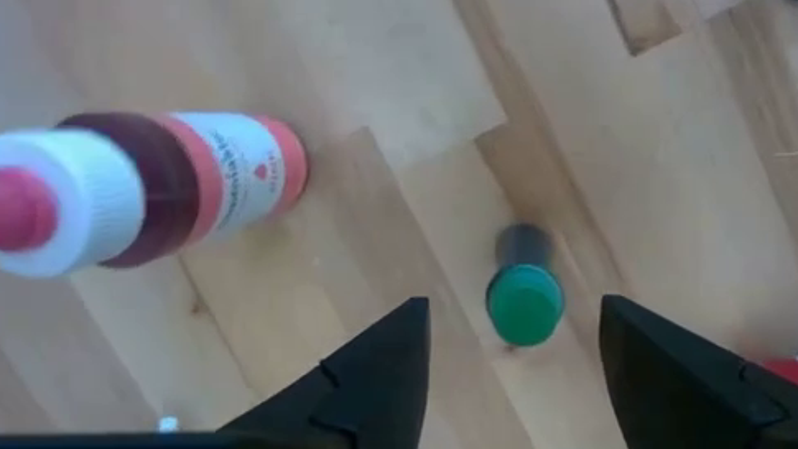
Operator: Suppose the green cap at [524, 293] and the pink bottle at [111, 188] switched positions. On which side of the pink bottle at [111, 188] would the green cap at [524, 293] then be, right or left?
Robot: Left
Operator: Viewing this photo on a small screen that starts at the top and scrolls down, which of the pink bottle at [111, 188] or the green cap at [524, 293] comes into view first?
Robot: The pink bottle
Operator: Suppose the image is cut in two down the middle and only the right piece is saved. Is the green cap at [524, 293] in the saved piece?
Robot: Yes
Operator: If a plan requires the pink bottle at [111, 188] to be left of the gripper in the camera view, is that requirement met?
Robot: Yes
